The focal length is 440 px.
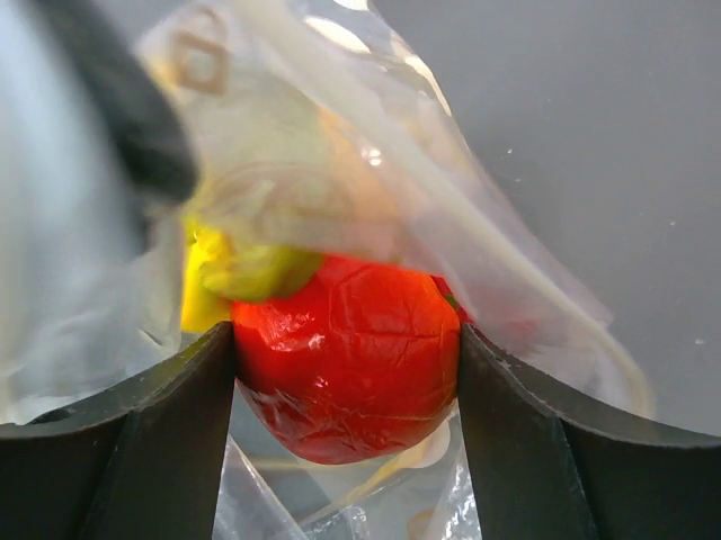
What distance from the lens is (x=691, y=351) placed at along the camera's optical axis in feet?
0.731

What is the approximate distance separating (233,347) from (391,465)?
5.74 inches

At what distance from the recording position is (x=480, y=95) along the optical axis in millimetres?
300

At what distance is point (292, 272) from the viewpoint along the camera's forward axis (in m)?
0.124

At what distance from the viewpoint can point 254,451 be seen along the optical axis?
0.850ft

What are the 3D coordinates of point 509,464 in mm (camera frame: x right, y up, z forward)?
(33, -42, 97)

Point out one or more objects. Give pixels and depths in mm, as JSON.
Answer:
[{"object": "red fruit", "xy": [343, 332], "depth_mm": 120}]

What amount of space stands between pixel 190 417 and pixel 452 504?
17.7 centimetres

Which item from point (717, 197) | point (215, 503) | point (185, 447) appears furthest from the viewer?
point (717, 197)

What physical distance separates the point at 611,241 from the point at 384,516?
0.197 metres

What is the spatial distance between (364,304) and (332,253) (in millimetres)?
19

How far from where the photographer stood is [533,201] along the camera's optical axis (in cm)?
26.7

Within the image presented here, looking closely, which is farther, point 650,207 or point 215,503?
point 650,207

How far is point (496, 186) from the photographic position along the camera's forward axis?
0.904ft

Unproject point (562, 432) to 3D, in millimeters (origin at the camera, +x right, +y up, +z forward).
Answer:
(34, -26, 73)

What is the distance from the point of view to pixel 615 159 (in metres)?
0.265

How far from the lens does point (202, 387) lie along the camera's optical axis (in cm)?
10.5

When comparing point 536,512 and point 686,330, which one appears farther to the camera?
point 686,330
